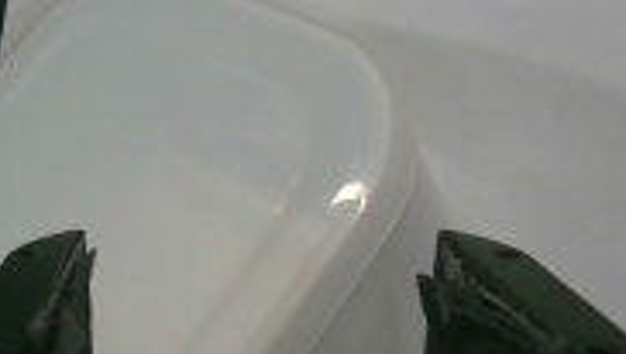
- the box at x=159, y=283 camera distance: 12.4 cm.
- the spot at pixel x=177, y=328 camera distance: 11.8 cm.
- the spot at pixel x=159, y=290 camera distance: 12.3 cm.
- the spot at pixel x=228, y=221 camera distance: 12.4 cm.
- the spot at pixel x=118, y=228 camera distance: 13.5 cm.
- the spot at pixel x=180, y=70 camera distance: 14.7 cm.
